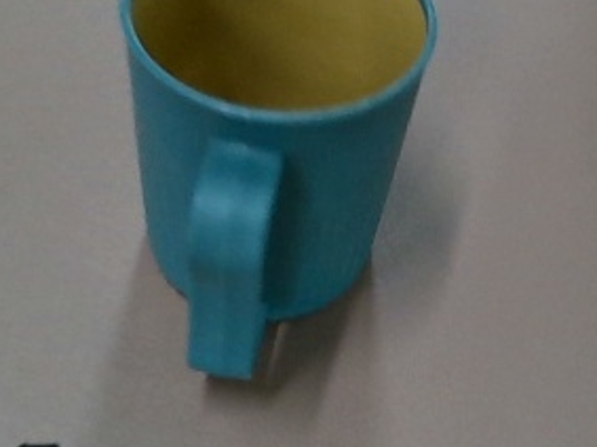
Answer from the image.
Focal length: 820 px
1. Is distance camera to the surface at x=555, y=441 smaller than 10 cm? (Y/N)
N
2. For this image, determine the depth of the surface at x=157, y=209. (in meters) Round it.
0.24 m
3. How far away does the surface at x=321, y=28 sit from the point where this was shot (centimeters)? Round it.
25 cm
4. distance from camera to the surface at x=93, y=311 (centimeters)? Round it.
25 cm
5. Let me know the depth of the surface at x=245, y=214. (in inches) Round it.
7 in
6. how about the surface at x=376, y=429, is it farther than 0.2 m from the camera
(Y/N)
Y
